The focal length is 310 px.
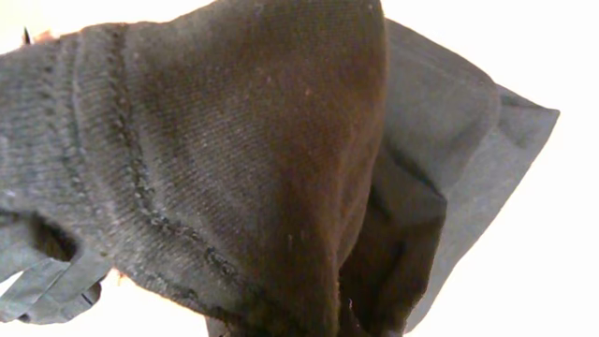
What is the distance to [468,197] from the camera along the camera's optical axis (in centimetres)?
21.6

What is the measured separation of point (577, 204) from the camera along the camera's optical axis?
0.195 m

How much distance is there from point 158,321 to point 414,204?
0.358 metres

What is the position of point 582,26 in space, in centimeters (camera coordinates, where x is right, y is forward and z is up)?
(15.8, 16.9, 8.0)

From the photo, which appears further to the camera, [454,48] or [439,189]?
[439,189]

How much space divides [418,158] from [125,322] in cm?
44.2

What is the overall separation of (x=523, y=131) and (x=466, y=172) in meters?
0.042

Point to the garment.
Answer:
[242,160]

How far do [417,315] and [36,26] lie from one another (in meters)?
0.461

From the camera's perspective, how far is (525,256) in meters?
0.215

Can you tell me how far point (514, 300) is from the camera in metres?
0.227

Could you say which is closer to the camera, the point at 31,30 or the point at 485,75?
the point at 485,75

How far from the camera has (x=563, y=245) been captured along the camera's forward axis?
0.205 m

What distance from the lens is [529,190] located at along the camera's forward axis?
20.2 centimetres

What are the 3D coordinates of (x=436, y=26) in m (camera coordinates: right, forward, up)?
(0.087, 0.192, 0.091)

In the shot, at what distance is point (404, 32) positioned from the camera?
0.200 meters

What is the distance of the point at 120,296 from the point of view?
1.320ft
